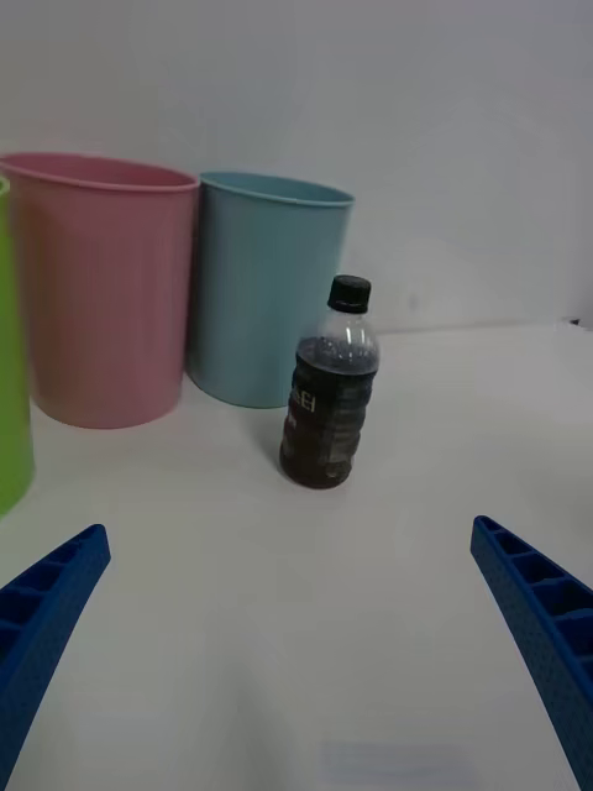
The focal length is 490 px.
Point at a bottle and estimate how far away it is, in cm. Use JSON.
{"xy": [332, 380], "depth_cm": 37.9}
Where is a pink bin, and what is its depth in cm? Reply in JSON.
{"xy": [104, 273], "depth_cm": 39.0}
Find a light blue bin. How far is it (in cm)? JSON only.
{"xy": [260, 265], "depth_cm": 45.8}
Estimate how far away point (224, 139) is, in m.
0.529
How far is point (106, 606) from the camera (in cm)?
30.5
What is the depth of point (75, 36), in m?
0.431
